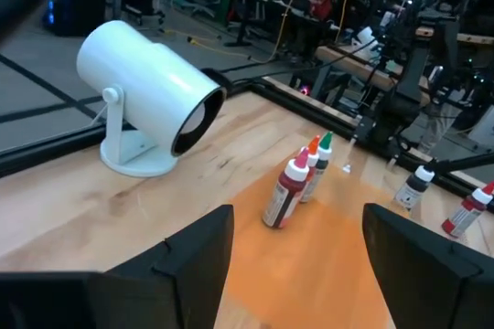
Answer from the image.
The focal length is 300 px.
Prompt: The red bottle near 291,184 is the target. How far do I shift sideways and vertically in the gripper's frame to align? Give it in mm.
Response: Right: 11 mm and down: 91 mm

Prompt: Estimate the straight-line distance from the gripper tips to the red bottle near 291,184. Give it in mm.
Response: Around 262 mm

